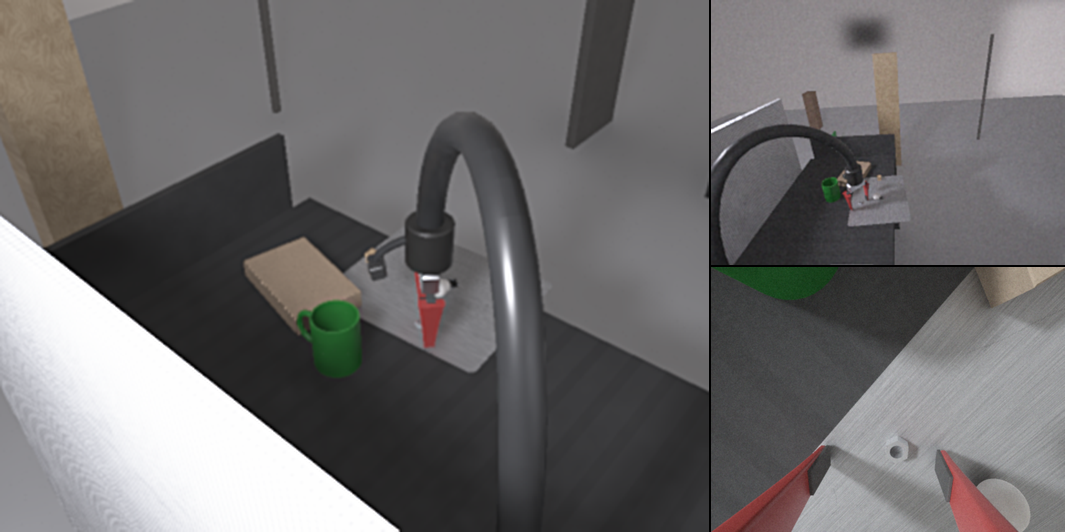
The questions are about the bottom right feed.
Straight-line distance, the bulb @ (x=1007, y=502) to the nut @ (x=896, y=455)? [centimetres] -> That's roughly 7.6 cm.
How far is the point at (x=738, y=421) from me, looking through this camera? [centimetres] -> About 12.8 cm from the camera.
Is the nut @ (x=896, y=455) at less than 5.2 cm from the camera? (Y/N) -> N
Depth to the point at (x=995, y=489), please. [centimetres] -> It's roughly 11.6 cm from the lens.
